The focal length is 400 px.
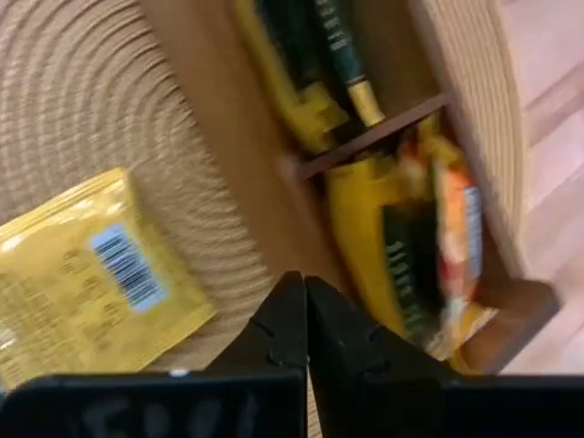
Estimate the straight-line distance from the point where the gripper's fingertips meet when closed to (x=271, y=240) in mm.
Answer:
47

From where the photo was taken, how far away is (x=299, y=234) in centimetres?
12.5

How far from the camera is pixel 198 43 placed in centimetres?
14.7

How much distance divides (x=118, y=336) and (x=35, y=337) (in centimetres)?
2.5

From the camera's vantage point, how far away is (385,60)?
0.509 feet

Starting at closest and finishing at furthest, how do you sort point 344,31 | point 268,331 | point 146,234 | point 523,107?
1. point 268,331
2. point 344,31
3. point 146,234
4. point 523,107

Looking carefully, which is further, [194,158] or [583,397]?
[194,158]

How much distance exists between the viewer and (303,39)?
99 millimetres

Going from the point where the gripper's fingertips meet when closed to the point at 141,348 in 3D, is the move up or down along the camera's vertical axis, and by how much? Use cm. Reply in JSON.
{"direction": "down", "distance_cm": 2.6}

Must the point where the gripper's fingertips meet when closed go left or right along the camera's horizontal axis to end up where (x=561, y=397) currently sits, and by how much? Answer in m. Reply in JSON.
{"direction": "right", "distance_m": 0.021}

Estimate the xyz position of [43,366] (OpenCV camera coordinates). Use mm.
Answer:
(-80, 48, 122)

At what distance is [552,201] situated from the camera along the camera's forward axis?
0.251 m

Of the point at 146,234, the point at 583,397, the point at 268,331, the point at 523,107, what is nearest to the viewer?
the point at 583,397

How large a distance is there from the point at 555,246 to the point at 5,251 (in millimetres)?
286

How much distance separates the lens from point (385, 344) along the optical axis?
68 mm

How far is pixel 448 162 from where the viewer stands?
0.137 meters

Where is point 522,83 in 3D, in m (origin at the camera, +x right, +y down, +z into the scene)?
(0.136, -0.080, 0.239)

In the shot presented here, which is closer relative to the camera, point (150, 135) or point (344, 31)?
point (344, 31)

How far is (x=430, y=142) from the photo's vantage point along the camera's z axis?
0.446 feet

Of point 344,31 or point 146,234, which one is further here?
point 146,234

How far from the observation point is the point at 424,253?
125mm

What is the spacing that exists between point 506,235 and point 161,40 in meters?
0.151

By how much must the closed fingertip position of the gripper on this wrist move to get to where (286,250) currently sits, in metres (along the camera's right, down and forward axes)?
(-0.007, -0.008, 0.038)

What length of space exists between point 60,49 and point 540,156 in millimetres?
258

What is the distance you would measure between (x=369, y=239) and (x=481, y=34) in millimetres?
171

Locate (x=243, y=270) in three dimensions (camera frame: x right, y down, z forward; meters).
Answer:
(-0.020, 0.021, 0.160)

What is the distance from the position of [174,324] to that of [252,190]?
2.27 inches
